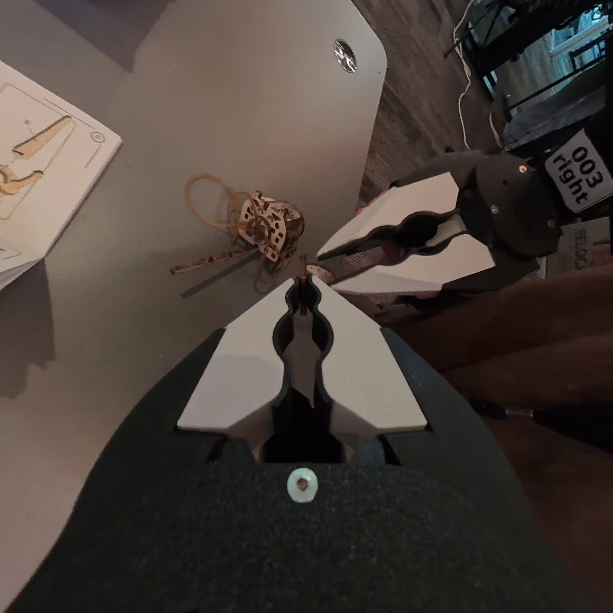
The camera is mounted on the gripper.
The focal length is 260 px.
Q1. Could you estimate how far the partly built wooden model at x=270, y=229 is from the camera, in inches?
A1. 7.5 inches.

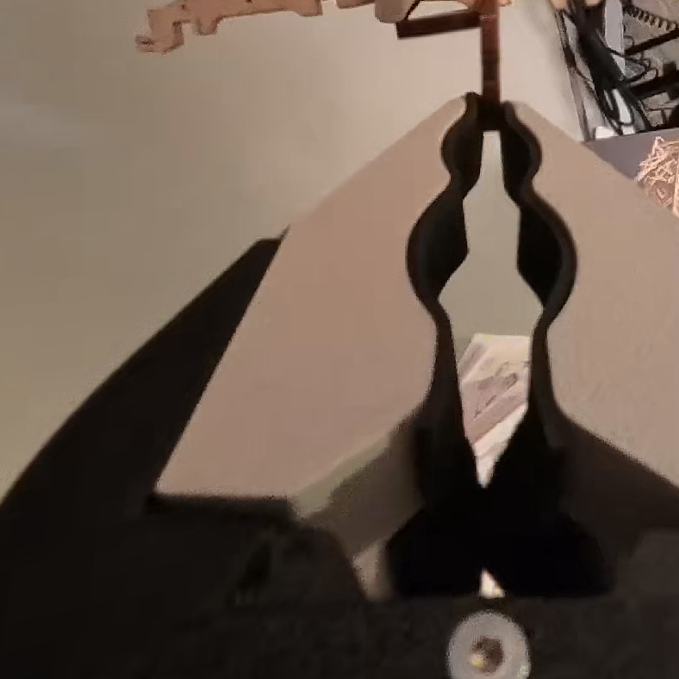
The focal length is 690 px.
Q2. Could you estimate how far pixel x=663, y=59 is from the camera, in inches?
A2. 105.0 inches.

